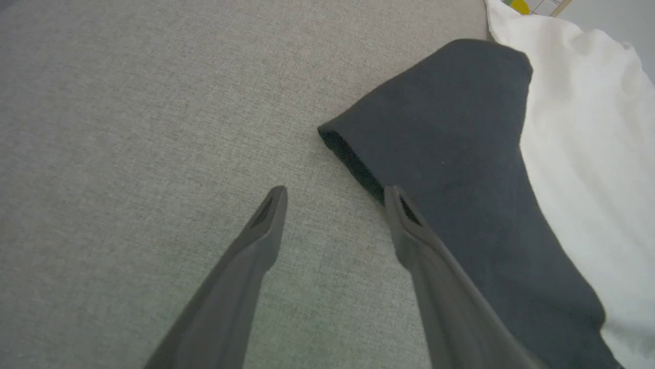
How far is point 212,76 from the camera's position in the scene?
159 millimetres

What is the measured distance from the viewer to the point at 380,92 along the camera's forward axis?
15.7 cm

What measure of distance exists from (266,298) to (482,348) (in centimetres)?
9.6

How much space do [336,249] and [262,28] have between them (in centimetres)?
16.6

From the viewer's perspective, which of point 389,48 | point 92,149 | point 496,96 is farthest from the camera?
point 389,48

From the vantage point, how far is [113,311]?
0.106 metres

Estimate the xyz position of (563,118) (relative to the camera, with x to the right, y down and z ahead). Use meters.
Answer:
(0.214, -0.050, 0.216)

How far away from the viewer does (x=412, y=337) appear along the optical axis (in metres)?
0.129

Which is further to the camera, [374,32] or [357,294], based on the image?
[374,32]

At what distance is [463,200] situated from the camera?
14.7 cm

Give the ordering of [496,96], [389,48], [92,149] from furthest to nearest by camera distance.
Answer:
[389,48] > [496,96] > [92,149]

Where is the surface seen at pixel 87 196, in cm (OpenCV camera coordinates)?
(-11.8, 1.1, 12.0)

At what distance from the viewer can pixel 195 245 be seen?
12.1 cm

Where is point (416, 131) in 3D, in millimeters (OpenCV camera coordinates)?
(55, -26, 151)

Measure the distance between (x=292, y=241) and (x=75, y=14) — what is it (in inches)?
8.60

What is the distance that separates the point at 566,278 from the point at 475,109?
0.384 ft

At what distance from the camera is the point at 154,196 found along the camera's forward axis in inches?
4.95

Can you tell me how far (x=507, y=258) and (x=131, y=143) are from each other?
224 mm

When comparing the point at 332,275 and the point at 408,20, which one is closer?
the point at 332,275

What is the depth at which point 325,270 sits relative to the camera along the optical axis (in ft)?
0.425

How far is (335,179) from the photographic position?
0.484 ft

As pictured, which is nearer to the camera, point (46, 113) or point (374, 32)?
point (46, 113)

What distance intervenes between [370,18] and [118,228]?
235 millimetres
